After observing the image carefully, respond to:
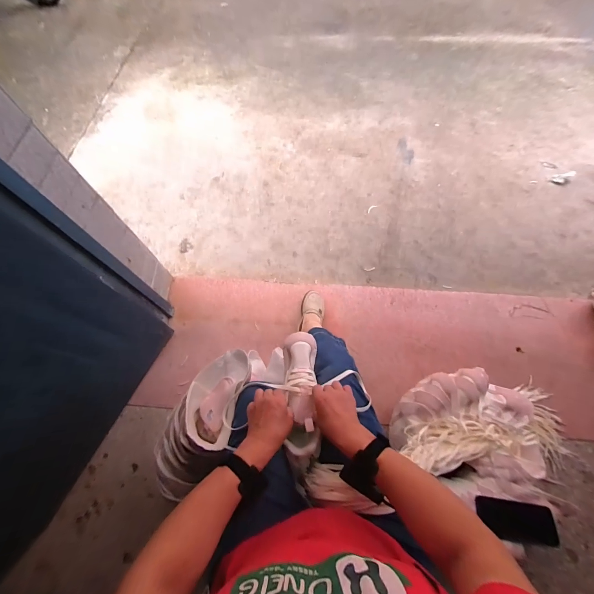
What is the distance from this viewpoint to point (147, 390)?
94.7 centimetres

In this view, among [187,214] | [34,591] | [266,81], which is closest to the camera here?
[34,591]

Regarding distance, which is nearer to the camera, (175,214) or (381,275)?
(381,275)

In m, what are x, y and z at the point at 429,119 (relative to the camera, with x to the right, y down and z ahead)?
(0.810, -1.083, 1.713)

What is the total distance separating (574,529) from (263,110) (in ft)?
7.443

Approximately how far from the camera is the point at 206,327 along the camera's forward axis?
3.460ft

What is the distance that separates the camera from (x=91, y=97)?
1931 millimetres

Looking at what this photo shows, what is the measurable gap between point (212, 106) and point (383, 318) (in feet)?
5.660

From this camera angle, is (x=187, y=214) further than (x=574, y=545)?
Yes

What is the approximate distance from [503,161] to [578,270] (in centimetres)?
72.4

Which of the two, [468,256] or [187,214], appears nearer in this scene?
[468,256]

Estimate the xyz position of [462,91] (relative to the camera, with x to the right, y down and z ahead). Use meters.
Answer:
(1.069, -1.327, 1.811)

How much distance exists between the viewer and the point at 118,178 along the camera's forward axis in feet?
4.892

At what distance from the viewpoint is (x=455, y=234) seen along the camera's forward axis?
1.246 metres

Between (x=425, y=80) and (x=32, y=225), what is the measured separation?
7.514 feet

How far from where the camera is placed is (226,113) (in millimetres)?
1756

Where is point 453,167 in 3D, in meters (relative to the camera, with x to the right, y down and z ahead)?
(0.823, -0.681, 1.475)

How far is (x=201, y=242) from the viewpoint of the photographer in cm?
124.7

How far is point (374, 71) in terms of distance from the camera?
6.187 ft

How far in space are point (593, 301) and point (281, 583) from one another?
141.1cm

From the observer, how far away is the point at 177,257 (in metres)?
1.215

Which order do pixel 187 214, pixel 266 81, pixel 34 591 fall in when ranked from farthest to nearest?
pixel 266 81, pixel 187 214, pixel 34 591

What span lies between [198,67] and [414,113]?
5.183 ft
